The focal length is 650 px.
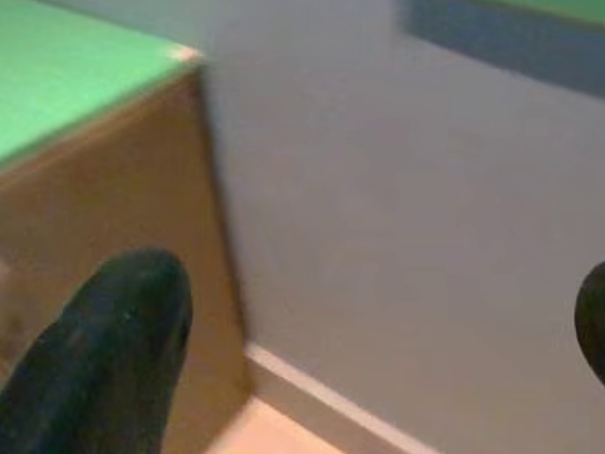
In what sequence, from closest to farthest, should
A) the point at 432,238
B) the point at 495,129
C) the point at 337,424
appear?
1. the point at 495,129
2. the point at 432,238
3. the point at 337,424

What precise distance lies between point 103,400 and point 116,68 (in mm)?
556

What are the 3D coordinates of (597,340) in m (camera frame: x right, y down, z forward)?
(0.043, 0.017, 0.093)

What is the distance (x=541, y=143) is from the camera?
417 millimetres

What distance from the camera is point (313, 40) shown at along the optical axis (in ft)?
1.635

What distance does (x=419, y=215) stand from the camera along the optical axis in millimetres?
530

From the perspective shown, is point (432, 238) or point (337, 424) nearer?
point (432, 238)

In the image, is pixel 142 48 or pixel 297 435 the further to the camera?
pixel 297 435

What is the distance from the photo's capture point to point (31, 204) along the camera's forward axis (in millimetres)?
498

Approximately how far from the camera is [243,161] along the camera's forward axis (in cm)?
65.3

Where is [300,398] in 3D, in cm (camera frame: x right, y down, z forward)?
(-0.3, 22.1, 83.8)

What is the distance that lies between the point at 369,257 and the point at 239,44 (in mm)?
222

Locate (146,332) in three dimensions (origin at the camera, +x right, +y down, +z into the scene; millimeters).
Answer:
(-19, 13, 81)

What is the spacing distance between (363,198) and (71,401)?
0.508 m

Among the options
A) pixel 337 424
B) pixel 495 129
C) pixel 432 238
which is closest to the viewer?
pixel 495 129

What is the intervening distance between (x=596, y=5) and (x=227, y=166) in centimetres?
41.3

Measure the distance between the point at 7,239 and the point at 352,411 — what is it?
1.510ft

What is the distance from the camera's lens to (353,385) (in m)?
0.769

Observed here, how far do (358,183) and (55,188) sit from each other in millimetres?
242

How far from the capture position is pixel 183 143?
0.608m

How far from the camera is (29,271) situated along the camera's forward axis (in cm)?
51.7

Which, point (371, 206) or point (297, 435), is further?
point (297, 435)

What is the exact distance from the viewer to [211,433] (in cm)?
84.7
